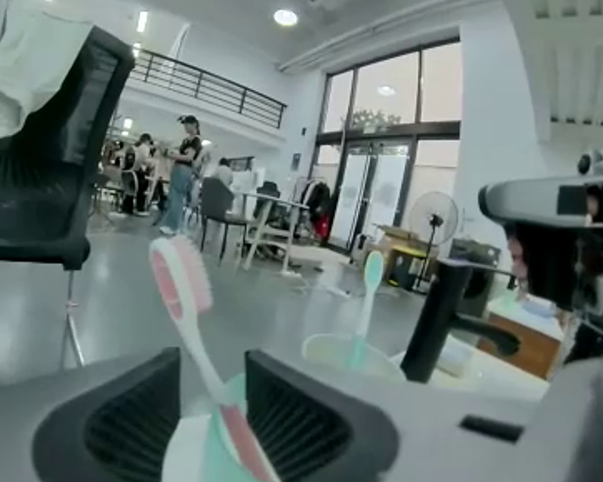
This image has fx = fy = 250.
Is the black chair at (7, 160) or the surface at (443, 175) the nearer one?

the black chair at (7, 160)

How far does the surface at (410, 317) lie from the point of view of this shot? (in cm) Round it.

Maybe 238 cm.

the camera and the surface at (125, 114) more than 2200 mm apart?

yes

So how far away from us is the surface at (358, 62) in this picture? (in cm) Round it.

Somewhere near 493 cm.

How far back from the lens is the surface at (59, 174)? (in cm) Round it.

It's roughly 42 cm from the lens.

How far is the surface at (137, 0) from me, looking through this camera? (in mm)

Maybe 3099 mm.

